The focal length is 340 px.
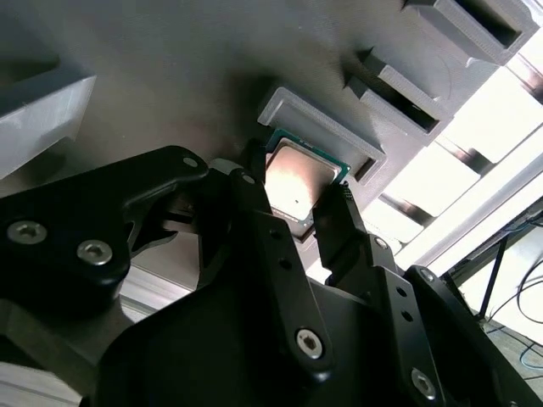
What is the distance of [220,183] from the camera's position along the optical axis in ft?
0.372

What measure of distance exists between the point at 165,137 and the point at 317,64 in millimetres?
76

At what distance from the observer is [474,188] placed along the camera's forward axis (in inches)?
6.96

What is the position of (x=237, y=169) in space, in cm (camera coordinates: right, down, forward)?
(-1.2, -1.1, 11.7)

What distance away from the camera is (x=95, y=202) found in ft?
0.253

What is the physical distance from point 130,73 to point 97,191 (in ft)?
0.270

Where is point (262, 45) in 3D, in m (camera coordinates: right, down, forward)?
(-0.003, -0.063, 0.135)

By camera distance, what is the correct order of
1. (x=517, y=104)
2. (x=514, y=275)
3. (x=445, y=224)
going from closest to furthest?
(x=517, y=104)
(x=445, y=224)
(x=514, y=275)

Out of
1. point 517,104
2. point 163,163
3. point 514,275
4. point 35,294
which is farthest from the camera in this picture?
point 514,275

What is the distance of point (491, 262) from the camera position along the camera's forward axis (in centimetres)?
111.4

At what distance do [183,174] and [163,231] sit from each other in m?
0.019

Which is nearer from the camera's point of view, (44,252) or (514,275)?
(44,252)

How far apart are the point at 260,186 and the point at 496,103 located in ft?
0.395

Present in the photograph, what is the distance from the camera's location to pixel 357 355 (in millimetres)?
74

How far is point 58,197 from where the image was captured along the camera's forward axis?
0.241ft

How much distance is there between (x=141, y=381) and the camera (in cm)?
5.2

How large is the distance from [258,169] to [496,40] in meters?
0.092

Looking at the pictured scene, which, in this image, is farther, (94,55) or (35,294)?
(94,55)

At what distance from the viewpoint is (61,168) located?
16.6cm

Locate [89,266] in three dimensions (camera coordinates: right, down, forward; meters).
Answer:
(-0.034, 0.012, 0.063)

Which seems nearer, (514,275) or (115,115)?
(115,115)

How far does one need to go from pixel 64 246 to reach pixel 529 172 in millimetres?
205

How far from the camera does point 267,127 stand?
0.152m
